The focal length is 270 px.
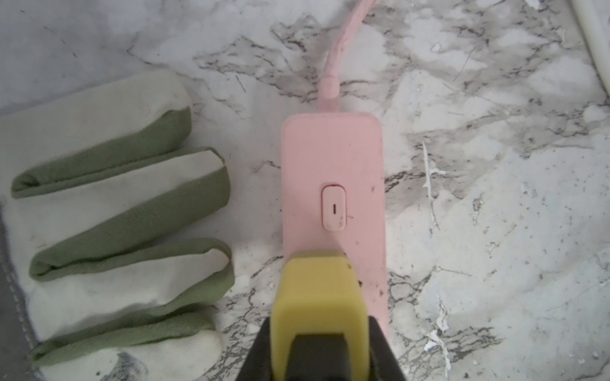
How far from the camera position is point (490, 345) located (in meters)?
0.154

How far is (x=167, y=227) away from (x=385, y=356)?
105 mm

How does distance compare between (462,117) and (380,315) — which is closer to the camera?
(380,315)

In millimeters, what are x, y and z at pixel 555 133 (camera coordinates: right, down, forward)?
(148, -32, 151)

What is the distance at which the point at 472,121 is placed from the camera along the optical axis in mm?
147

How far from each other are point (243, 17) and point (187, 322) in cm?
14.1

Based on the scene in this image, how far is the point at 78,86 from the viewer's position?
0.429 ft

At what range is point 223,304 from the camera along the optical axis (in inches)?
5.53

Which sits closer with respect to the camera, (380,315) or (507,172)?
(380,315)

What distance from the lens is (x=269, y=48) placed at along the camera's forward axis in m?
0.137

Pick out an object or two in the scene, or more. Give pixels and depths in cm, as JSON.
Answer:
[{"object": "cream-and-green work glove", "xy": [126, 222], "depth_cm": 12.6}, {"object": "long pink plastic power strip", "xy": [334, 164], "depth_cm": 10.4}, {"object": "small yellow charger block", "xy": [318, 288], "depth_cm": 7.6}]

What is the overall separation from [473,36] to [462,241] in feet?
0.359

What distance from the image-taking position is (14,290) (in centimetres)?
12.7

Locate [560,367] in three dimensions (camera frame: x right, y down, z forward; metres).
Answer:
(0.152, 0.098, 0.158)

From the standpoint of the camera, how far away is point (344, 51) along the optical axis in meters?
0.138

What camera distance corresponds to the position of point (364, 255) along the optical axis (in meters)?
0.106

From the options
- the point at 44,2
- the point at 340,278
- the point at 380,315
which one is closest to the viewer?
the point at 340,278

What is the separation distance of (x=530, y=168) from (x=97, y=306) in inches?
9.28
